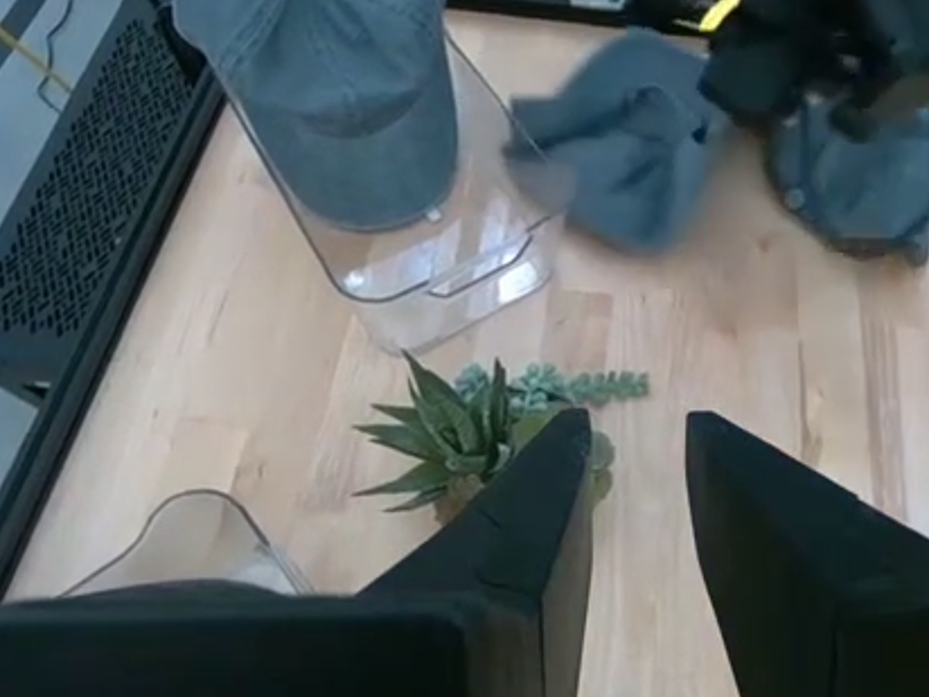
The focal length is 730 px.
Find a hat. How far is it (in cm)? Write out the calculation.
Location: (312, 14)
Edges: (252, 134), (443, 7)
Size in the image = sqrt((443 - 252)^2 + (134 - 7)^2) = 229 px
True size: about 15.4 cm
Distance from the camera = focal length * true size / size in the image = 730 * 15.4 / 229 = 49.1 cm
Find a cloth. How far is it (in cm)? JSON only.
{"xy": [627, 125], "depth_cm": 60.6}
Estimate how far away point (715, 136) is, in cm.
60.0
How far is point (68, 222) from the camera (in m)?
0.892
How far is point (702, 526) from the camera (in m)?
0.094
